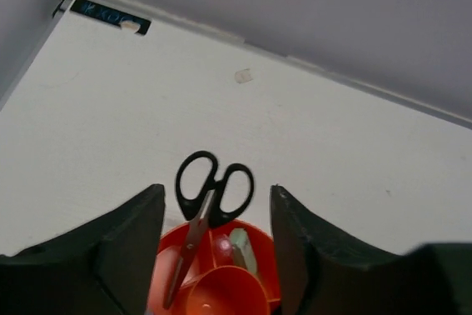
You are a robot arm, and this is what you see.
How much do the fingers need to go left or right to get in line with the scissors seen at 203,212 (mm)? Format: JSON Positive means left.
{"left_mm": 14}

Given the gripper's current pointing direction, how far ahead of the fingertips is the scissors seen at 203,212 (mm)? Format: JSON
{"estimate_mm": 47}

